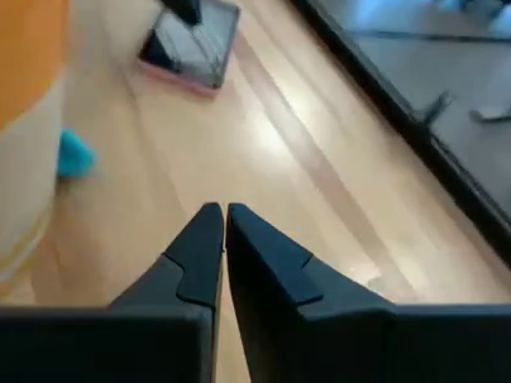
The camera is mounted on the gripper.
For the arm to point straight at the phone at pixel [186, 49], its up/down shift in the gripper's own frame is 1.6 centimeters up.
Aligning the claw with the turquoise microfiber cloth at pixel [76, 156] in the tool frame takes 8.2 centimeters left and 3.0 centimeters down.
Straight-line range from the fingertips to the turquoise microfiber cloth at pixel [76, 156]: 15.9 centimeters.
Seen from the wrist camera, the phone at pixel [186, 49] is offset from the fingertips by 2.0 centimeters left.
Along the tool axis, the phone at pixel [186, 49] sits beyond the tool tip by 28.1 centimeters.
